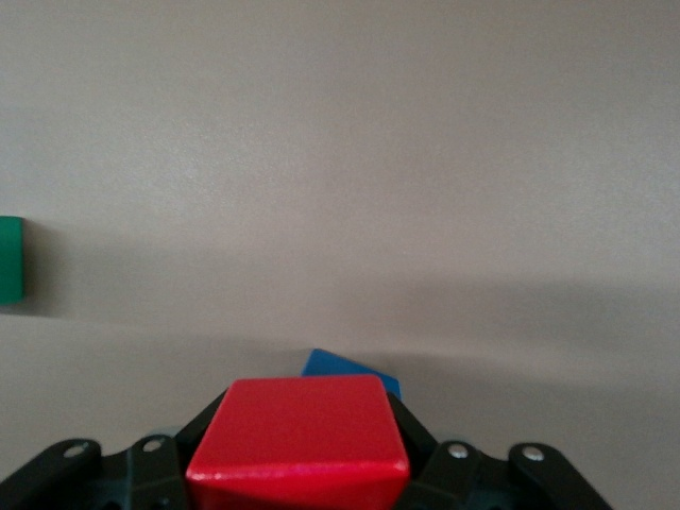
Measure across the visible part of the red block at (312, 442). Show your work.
Real size ~ 5.2 cm
Edge pixels: (201, 442), (401, 442)
Size in pixels = 401 - 201 = 200 px
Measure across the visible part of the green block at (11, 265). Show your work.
Real size ~ 4.8 cm
Edge pixels: (11, 217), (11, 302)
Size in pixels = 302 - 217 = 85 px
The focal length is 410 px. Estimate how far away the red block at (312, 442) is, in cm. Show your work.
Distance = focal length * real size / size in pixels = 410 * 5.2 / 200 = 10.7 cm
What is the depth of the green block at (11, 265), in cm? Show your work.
Distance = focal length * real size / size in pixels = 410 * 4.8 / 85 = 23.2 cm
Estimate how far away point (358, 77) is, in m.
0.21
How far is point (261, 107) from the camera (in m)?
0.22
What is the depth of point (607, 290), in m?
0.21
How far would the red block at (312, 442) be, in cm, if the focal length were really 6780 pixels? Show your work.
Distance = focal length * real size / size in pixels = 6780 * 5.2 / 200 = 176.3 cm
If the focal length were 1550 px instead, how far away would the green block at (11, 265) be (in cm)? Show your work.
Distance = focal length * real size / size in pixels = 1550 * 4.8 / 85 = 87.5 cm
